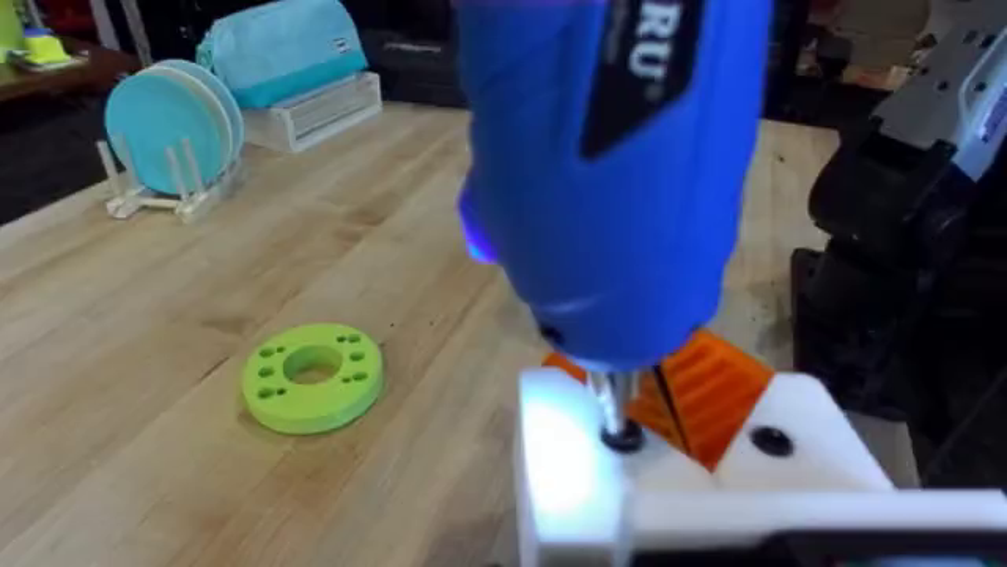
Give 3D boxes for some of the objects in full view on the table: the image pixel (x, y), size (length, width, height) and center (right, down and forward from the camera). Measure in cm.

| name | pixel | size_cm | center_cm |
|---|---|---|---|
| green plastic ring | [351, 359] | [8.5, 8.2, 2.1] | [-12.4, 6.6, 38.0] |

